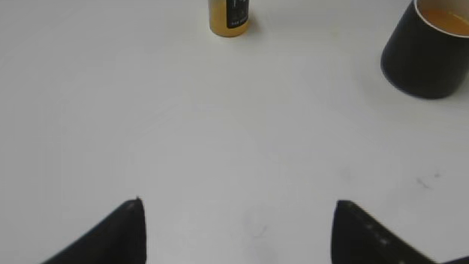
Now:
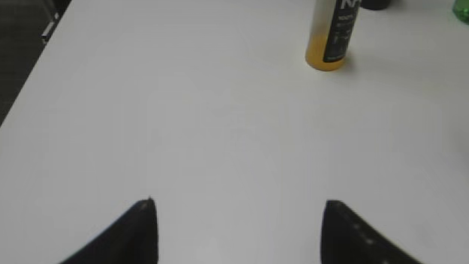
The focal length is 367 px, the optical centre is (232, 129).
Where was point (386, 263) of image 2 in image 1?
on the gripper
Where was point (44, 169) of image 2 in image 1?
out of view
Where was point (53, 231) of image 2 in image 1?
out of view
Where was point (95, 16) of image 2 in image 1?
out of view
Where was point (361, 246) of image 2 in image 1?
on the gripper
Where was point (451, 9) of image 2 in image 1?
out of view
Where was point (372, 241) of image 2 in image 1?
on the gripper
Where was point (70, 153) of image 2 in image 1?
out of view
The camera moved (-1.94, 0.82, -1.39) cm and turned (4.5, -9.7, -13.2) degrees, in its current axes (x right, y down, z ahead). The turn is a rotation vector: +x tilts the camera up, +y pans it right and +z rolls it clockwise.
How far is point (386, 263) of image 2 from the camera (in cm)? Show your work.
In image 1: it moves with the camera, so can't triangulate
Estimated depth ≈ 8.1 cm
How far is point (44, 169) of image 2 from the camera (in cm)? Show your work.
In image 1: out of view, so can't triangulate
Estimated depth ≈ 39.1 cm
